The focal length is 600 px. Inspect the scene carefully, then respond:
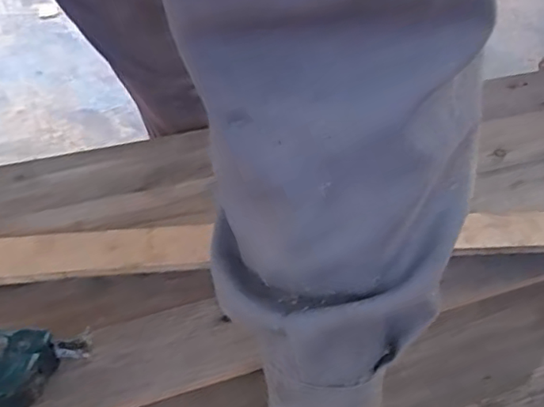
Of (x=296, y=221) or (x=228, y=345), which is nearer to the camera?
(x=296, y=221)

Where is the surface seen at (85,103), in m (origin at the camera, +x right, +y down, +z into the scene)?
(-0.501, -0.271, 1.791)

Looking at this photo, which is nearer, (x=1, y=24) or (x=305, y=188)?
(x=305, y=188)

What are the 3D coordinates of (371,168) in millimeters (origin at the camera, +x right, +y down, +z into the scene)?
(41, -14, 241)

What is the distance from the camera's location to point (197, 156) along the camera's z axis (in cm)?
66.6

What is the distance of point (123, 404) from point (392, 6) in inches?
14.23

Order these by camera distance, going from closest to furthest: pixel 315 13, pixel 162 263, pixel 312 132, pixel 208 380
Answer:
1. pixel 315 13
2. pixel 312 132
3. pixel 208 380
4. pixel 162 263

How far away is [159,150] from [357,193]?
45.7 cm

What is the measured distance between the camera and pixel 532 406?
40.4 cm

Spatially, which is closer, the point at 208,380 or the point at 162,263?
the point at 208,380

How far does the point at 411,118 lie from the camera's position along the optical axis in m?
0.24

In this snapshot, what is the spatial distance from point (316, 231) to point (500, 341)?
0.30 meters

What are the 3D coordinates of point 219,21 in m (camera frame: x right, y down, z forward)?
(-0.017, -0.063, 0.221)

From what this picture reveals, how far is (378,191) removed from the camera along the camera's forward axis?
0.25 m

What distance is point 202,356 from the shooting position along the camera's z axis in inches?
18.63

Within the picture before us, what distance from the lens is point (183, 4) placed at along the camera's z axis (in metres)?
0.23

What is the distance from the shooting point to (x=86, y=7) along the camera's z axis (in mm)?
686

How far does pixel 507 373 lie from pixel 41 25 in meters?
2.01

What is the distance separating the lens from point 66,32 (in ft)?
6.79

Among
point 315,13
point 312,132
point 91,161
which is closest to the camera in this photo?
point 315,13

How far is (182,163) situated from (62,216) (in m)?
0.13

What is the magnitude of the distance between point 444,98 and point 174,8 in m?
0.11

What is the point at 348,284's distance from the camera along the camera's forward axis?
0.893ft
